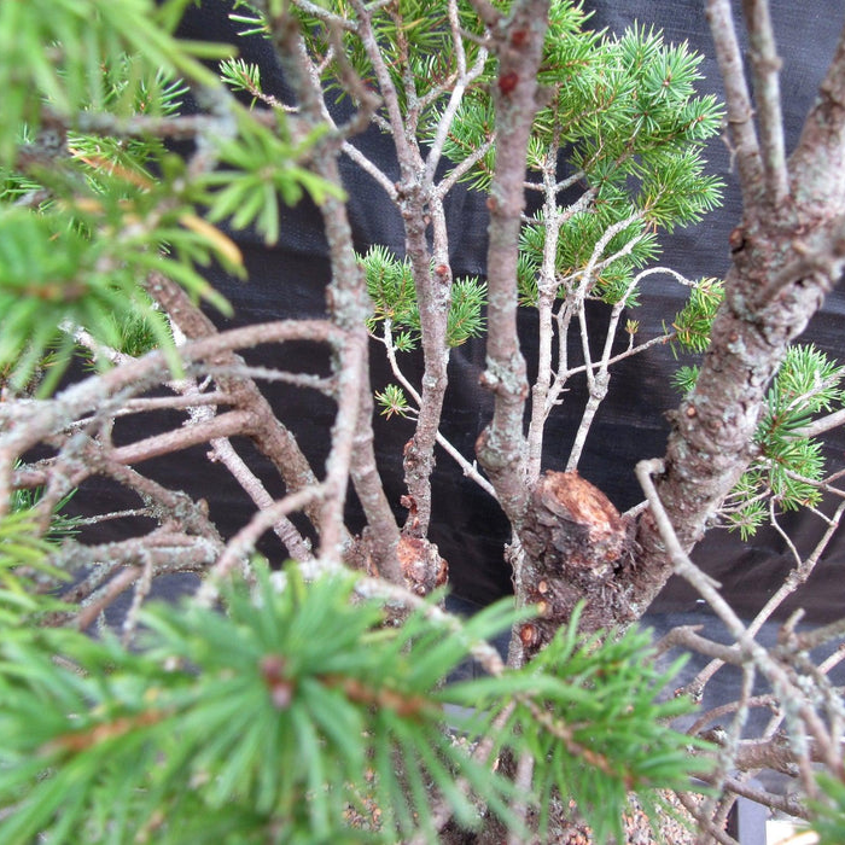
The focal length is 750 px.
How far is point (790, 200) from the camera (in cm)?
17.3
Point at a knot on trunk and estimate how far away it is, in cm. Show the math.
Position in the image: (571, 557)
Opposite edges: (535, 651), (576, 475)
Apparent span = √((576 − 535)² + (651 − 475)²) = 181 px
True span ≈ 6.0 cm
Depth = focal length × true span / apparent span = 750 × 6.0 / 181 = 24.9 cm
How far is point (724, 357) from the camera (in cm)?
19.8
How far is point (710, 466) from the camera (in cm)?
21.4
